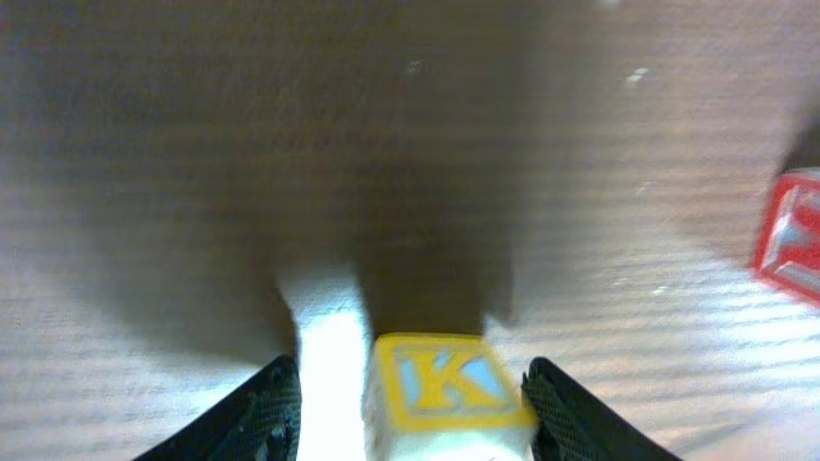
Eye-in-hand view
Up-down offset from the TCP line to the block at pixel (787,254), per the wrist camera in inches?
Up 0.8 inches.
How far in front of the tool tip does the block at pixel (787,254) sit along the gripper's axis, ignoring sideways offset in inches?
0.9 inches.
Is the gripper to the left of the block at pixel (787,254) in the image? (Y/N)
Y.
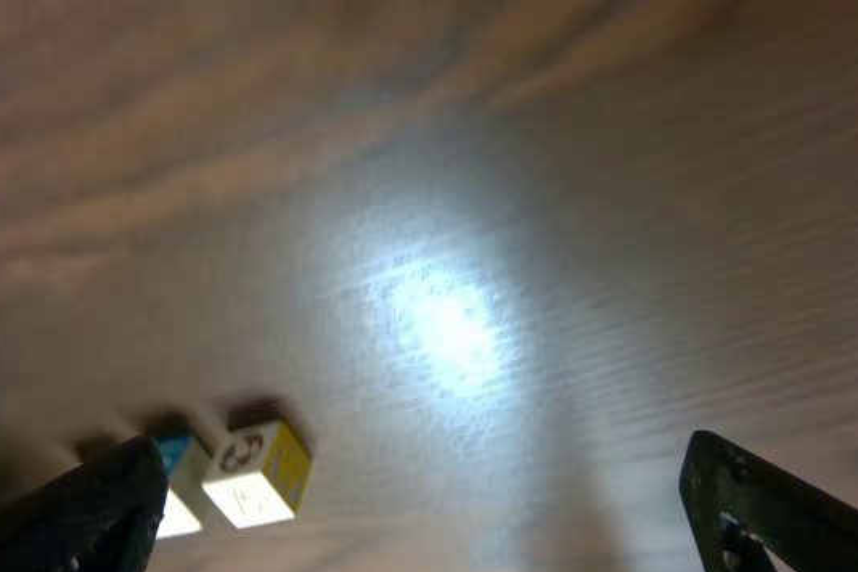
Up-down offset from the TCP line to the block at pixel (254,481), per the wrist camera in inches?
Down 3.5 inches.
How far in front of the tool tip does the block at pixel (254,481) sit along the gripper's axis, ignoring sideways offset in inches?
3.4 inches.
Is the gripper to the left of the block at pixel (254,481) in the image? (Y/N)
N.
